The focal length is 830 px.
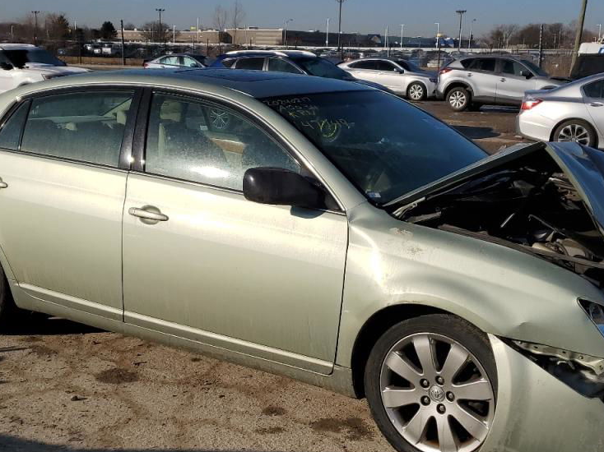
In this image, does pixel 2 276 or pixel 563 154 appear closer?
pixel 563 154

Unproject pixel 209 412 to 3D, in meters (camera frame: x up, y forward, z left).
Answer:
(-0.96, 4.18, 0.47)

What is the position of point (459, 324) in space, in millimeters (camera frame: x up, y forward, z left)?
(-417, 3503, -666)

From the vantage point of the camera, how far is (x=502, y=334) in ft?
11.0

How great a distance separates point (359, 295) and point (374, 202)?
47 centimetres

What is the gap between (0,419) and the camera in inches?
160

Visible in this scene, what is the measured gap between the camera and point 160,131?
4489 millimetres

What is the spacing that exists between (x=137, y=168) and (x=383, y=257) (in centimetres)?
154

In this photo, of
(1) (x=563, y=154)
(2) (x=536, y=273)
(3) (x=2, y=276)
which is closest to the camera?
(2) (x=536, y=273)

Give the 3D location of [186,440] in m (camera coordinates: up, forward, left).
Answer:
(-1.02, 3.89, 0.55)

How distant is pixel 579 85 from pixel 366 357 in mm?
12197

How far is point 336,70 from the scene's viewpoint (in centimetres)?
2243

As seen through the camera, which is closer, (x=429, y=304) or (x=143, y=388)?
(x=429, y=304)

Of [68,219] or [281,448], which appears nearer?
[281,448]

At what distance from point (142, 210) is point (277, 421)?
1295 mm

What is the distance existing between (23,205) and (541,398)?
307 centimetres

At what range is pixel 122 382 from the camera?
455 cm

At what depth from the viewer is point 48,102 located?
4.98 meters

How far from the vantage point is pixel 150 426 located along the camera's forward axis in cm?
402

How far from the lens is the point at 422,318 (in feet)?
11.7

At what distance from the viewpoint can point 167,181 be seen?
4.33m

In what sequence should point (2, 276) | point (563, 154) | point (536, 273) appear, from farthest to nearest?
point (2, 276) > point (563, 154) > point (536, 273)

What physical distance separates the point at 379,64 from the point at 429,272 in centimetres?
2620
